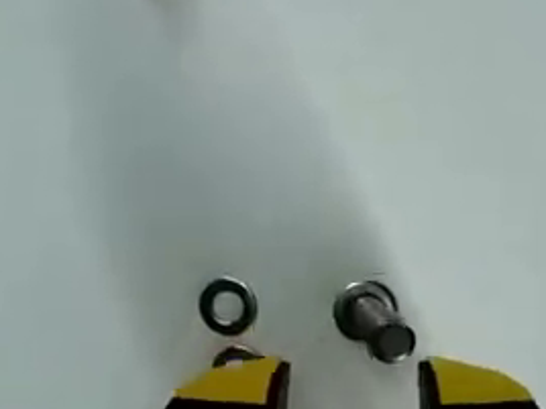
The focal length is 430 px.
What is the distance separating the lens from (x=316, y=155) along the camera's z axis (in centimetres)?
14.7

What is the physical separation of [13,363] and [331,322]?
0.438 feet

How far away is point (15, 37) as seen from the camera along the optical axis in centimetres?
17.2

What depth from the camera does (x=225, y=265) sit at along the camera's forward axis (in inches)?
5.70

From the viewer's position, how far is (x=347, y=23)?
15.3 cm

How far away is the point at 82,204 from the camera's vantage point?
154 mm

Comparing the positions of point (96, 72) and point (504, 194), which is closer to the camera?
point (504, 194)

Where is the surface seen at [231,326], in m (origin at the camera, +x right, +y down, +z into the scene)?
(-0.015, 0.041, 0.141)

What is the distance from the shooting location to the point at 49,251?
0.153 m

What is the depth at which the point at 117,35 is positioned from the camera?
0.538 feet

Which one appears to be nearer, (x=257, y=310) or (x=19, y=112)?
(x=257, y=310)

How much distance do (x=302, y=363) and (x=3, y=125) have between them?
160 mm

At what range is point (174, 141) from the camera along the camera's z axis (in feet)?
0.503

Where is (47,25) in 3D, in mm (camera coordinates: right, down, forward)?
(-109, -80, 170)

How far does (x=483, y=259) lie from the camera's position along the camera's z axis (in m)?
0.135

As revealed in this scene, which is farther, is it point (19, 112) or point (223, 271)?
point (19, 112)

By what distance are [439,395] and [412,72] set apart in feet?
0.369

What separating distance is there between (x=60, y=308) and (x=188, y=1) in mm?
133

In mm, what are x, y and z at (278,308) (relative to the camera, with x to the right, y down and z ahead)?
(1, 34, 141)

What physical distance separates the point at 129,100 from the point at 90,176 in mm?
33

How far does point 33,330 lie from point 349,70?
161 millimetres
